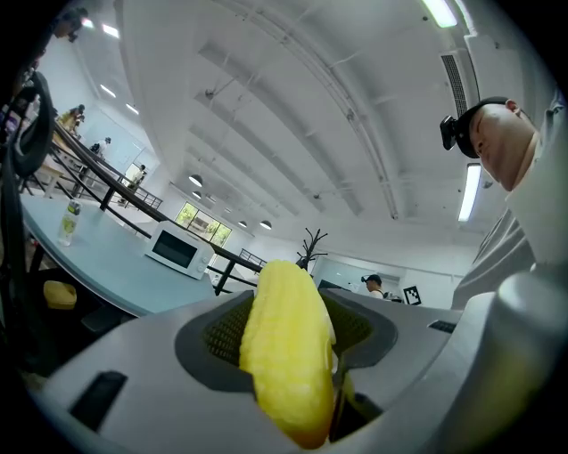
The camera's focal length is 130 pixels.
### What is the range offset of the spot at pixel 218,173 behind the spot at pixel 402,183? Reply in plain English.
Behind the spot at pixel 402,183, at a greater camera distance, sits the spot at pixel 218,173, by 320 centimetres.

### Hey, which is nearer the camera, the spot at pixel 320,264 or the spot at pixel 401,221? Reply in plain English.
Of the spot at pixel 320,264 and the spot at pixel 401,221, the lower depth value goes to the spot at pixel 401,221.

### Is the spot at pixel 277,113 more than 400 centimetres from where the picture was taken? Write 1 for yes and 0 for no.
0

### What is the direct line distance between the spot at pixel 201,206 and the spot at pixel 402,183? Reply in plain English.
The Euclidean distance from the spot at pixel 201,206 to the spot at pixel 402,183 measures 792 centimetres.

### What's the distance between the spot at pixel 320,264 and the spot at pixel 218,173? Reply in plain English.
The spot at pixel 218,173 lies at a distance from the spot at pixel 320,264 of about 599 centimetres.

